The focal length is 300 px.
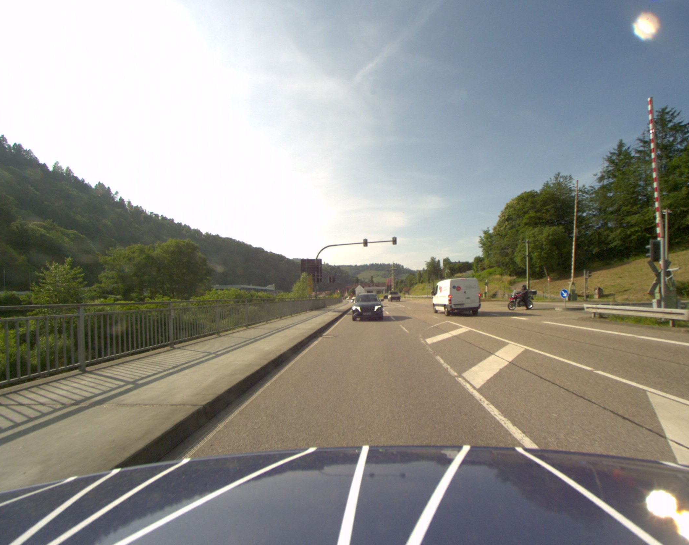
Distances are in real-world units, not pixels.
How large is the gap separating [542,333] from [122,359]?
11.9 metres

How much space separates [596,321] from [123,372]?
15.4 m

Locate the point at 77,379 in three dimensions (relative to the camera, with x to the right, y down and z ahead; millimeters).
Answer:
(-4655, 1894, 5451)

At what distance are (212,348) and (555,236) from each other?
165 feet

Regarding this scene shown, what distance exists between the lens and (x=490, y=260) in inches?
2452

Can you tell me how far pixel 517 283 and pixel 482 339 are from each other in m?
49.1

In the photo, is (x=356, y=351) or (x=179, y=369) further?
(x=356, y=351)

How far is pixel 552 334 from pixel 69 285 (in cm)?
5773

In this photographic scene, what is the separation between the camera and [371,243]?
1251 inches

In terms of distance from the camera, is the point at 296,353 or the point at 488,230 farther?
the point at 488,230

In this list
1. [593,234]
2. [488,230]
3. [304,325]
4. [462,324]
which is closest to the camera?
[462,324]

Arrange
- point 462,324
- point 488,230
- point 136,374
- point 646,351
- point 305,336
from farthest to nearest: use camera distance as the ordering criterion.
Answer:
1. point 488,230
2. point 462,324
3. point 305,336
4. point 646,351
5. point 136,374

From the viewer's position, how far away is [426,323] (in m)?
14.2

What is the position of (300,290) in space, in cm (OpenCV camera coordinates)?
(-431, 190, 3017)

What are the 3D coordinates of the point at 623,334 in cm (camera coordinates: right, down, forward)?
(878, 193, 862)

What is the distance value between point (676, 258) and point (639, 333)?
38653mm

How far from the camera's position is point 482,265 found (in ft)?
253

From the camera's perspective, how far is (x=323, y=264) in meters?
31.3

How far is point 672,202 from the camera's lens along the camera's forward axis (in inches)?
1481

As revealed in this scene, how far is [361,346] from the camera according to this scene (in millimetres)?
8941

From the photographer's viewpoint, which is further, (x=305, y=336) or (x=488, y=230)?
(x=488, y=230)

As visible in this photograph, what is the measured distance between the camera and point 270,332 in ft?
40.0

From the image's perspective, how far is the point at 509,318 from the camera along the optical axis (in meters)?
14.8
